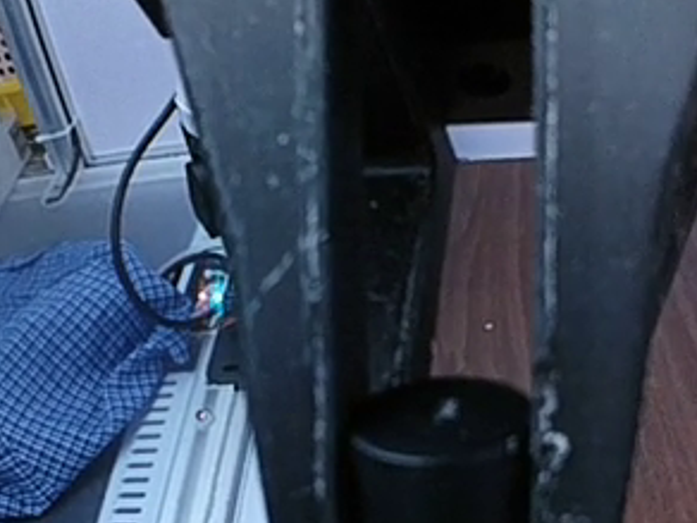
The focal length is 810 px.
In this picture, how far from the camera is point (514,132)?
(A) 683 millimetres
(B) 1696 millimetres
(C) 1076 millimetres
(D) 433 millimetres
A
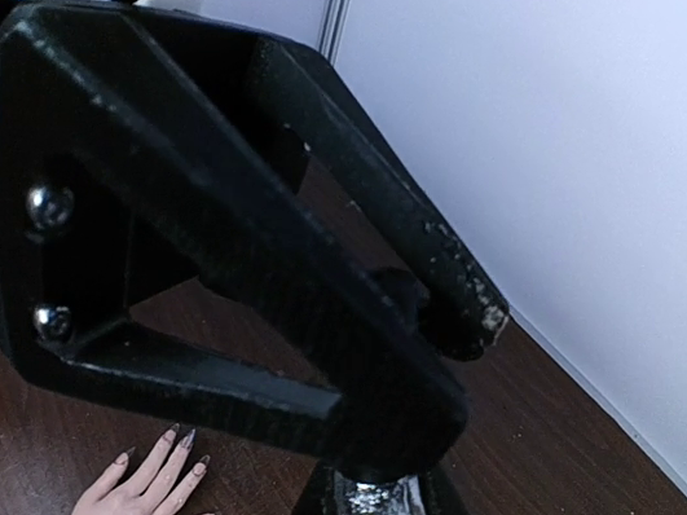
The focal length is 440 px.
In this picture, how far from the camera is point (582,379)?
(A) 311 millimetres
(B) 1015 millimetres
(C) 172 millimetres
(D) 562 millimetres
D
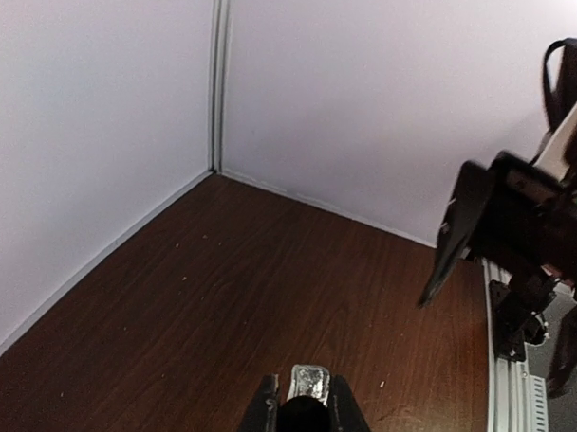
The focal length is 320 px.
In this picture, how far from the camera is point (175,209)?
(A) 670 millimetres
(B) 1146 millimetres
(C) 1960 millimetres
A
